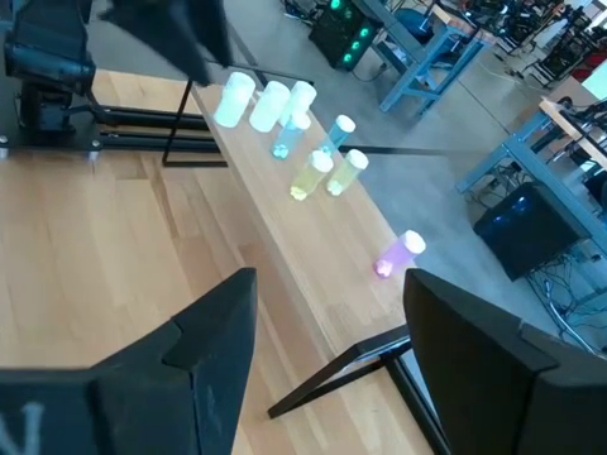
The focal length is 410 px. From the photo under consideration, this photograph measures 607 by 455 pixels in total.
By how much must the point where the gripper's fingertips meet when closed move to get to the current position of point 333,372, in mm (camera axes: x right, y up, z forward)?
(21, -114, 262)

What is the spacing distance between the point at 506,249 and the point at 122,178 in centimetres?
299.5

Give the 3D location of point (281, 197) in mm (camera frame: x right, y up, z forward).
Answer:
(-27, 35, 474)

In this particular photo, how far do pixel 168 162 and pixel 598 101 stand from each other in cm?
342.6

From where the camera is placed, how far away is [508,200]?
301.5cm

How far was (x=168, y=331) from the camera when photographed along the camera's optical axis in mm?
70

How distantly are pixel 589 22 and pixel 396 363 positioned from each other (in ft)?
18.767

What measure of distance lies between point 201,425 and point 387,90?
13.731 feet

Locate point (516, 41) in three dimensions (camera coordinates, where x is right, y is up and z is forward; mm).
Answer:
(2604, 2287, 5000)

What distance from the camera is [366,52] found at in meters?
4.080

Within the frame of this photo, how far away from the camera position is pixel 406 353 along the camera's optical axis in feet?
1.970

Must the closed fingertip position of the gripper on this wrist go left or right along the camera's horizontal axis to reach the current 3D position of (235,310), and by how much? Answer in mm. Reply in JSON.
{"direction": "left", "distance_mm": 20}

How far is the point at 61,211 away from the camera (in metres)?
0.481

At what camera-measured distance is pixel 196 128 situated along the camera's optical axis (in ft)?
2.275

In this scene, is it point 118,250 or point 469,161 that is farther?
point 469,161

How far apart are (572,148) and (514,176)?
47.8 centimetres

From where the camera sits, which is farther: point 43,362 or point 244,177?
point 244,177

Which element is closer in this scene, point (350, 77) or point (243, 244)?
point (243, 244)

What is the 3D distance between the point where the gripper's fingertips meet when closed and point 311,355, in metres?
0.458

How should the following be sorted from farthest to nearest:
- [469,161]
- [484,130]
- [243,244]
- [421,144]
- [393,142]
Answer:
[484,130], [469,161], [421,144], [393,142], [243,244]

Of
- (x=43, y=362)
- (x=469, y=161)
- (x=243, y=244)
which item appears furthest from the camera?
(x=469, y=161)

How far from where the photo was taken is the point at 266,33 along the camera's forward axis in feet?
11.232

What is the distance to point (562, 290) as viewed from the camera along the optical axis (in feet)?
10.454

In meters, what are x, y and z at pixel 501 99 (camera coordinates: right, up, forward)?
(2.490, 1.623, 5.168)

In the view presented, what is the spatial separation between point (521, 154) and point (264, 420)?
10.916 feet

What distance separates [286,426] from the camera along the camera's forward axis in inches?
18.22

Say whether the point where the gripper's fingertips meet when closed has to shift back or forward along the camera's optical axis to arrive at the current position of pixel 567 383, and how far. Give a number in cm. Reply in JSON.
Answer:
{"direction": "back", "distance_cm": 5.3}
